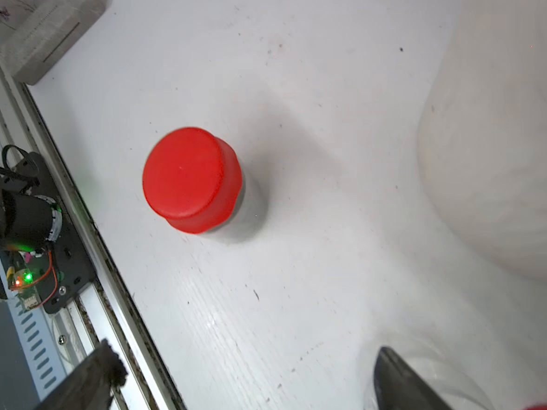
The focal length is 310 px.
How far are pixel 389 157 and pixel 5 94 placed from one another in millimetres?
552

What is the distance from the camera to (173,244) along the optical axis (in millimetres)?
343

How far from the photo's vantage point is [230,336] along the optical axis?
0.32 m

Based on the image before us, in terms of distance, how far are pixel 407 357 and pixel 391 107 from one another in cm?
22.2

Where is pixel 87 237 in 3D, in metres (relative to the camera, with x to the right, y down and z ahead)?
(-0.228, 0.037, 0.362)

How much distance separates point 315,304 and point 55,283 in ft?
0.96

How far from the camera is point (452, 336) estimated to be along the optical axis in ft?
0.95

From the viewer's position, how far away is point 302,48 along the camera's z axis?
367 mm

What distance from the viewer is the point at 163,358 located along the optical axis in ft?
1.05

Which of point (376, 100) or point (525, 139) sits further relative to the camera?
point (376, 100)

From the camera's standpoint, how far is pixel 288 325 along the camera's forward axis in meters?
0.31

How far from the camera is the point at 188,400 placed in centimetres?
31.0

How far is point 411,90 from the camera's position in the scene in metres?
0.34

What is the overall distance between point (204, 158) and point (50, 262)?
0.27 meters

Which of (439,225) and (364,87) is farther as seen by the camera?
(364,87)

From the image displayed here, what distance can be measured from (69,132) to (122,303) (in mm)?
232

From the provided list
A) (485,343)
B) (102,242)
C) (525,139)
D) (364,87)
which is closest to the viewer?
(525,139)

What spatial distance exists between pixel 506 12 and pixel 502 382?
26.4 centimetres

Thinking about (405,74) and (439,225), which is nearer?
(439,225)

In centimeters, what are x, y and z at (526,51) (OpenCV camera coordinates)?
(9.7, -5.6, 13.0)

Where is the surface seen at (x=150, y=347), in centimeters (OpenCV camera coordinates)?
(-13.7, 14.6, 34.1)

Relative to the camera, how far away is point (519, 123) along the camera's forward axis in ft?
0.49

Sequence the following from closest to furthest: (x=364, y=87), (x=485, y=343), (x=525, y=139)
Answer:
(x=525, y=139) → (x=485, y=343) → (x=364, y=87)
